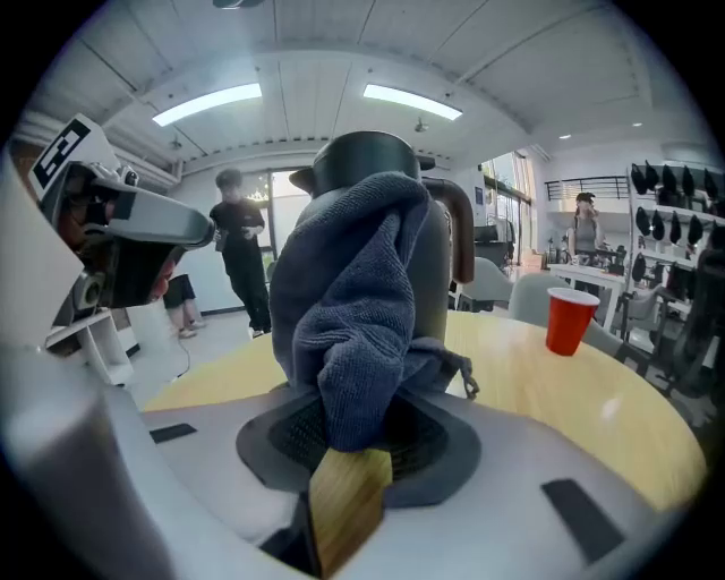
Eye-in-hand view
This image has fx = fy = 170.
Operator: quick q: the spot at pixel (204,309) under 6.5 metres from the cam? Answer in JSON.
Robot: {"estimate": true}
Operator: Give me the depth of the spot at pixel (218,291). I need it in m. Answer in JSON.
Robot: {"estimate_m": 2.72}
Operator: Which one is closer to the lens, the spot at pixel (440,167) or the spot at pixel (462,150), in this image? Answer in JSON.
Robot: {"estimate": "spot at pixel (462,150)"}
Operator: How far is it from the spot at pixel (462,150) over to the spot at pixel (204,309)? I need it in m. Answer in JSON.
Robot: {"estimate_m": 6.20}
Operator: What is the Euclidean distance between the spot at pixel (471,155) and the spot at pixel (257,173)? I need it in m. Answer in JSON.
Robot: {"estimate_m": 4.31}
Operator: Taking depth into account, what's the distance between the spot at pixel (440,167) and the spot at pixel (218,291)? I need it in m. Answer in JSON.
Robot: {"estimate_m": 5.36}
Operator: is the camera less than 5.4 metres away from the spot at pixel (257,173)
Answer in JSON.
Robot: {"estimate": true}
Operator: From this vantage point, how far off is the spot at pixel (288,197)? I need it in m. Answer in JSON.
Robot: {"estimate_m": 2.91}
